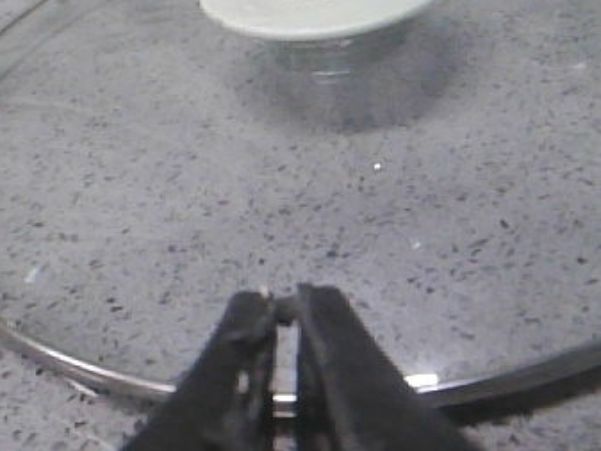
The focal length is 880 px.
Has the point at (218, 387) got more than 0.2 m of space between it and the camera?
no
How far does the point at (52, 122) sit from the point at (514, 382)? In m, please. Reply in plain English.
About 0.159 m.
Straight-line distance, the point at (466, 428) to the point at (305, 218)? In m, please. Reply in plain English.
Roughly 0.067 m.
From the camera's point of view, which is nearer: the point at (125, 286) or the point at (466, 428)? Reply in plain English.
That would be the point at (466, 428).
